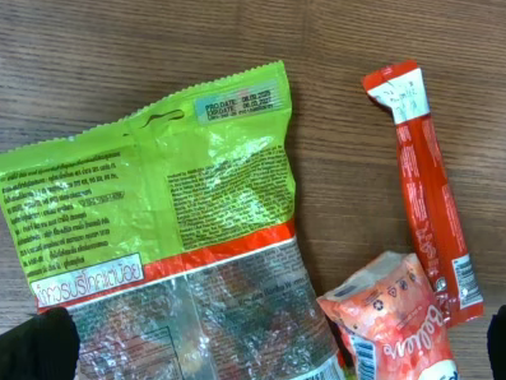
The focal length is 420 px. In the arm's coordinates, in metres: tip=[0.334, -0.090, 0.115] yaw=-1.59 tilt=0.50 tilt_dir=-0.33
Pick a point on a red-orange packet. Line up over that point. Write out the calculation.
Red-orange packet: pixel (393, 84)
Where the gripper would land: (248, 259)
Gap right in the picture ≈ 0.077 m
Gap up in the picture ≈ 0.090 m
Picture right, in the arm's axes = (cos(yaw), sin(yaw)) = (cos(-1.59), sin(-1.59)) = (-0.019, -1.000)
Picture up, in the arm's axes = (-sin(yaw), cos(yaw)) = (1.000, -0.019)
Move = gap right × picture right + gap up × picture up = 0.077 × (-0.019, -1.000) + 0.090 × (1.000, -0.019) = (0.089, -0.079) m
Goal = tip + move = (0.334, -0.090) + (0.089, -0.079) = (0.423, -0.169) m
Distance to move = √(0.089² + (-0.079)²) = 0.119 m
Lined up before moving (within 0.02 m)? 0.119 ≥ 0.02, so no
